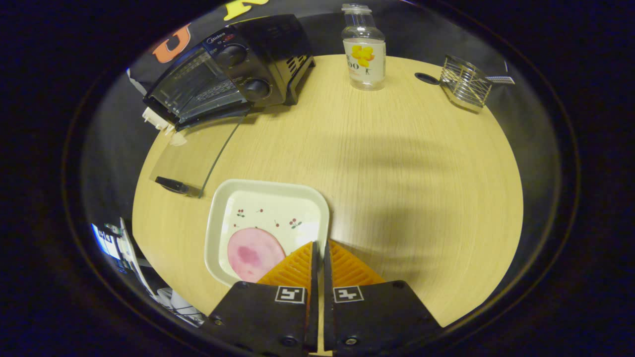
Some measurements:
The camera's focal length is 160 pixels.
Input: I want to know how far the surface at [321, 126] is from the camera.
Output: 19.9 cm
Input: Which is farther out, the surface at [348, 91] or the surface at [361, 255]?
Output: the surface at [348, 91]
Input: Length of the straight line joining the surface at [321, 126] and the surface at [418, 194]?
Output: 15.1 cm
Input: How far from the surface at [425, 248] is the surface at [361, 255]?
Output: 6.5 cm
Input: the camera and the surface at [418, 194] less than 8 cm apart? Answer yes or no.
Output: no
